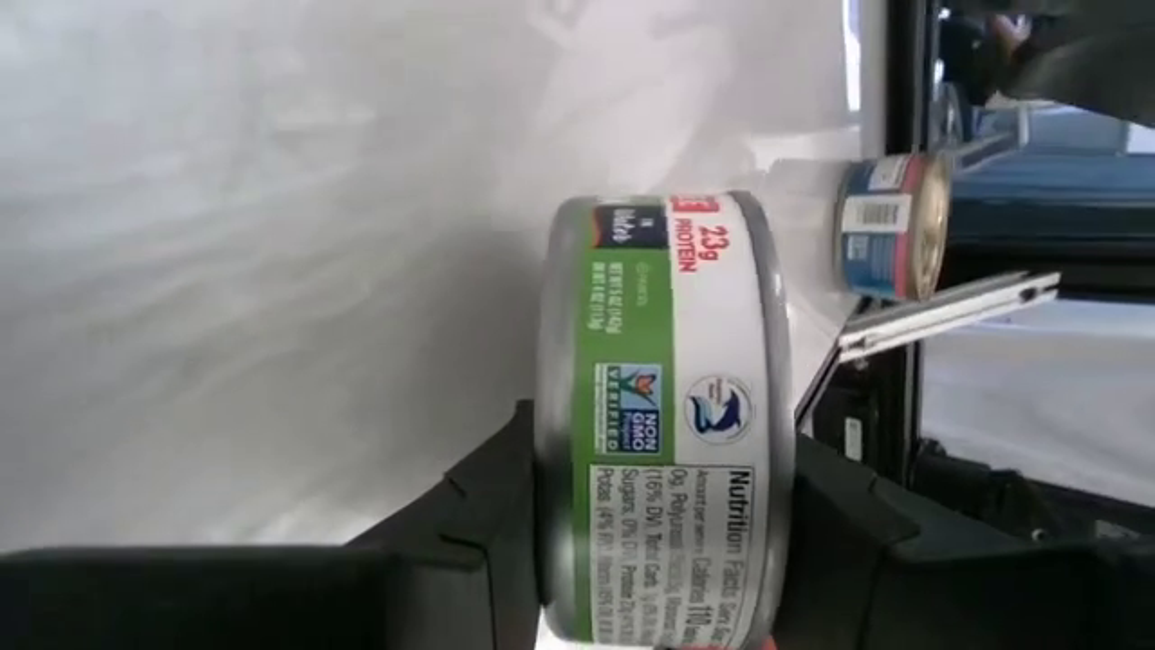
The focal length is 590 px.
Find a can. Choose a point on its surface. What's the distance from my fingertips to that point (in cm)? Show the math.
Where the fingertips would meet: at (636, 433), depth ≈ 11.0 cm
Can: at (663, 425), depth ≈ 7.4 cm
Forward = object depth - fingertip depth = 7.4 - 11.0 = -3.6 cm
Right of the fingertips ≈ 0.0 cm
Down from the fingertips ≈ -0.7 cm
Total distance = √(forward² + right² + down²) = √((-3.6)² + 0.0² + (-0.7)²) = 3.7 cm
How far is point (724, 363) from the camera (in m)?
0.08
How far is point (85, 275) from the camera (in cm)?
7.6
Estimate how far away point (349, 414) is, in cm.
10.9
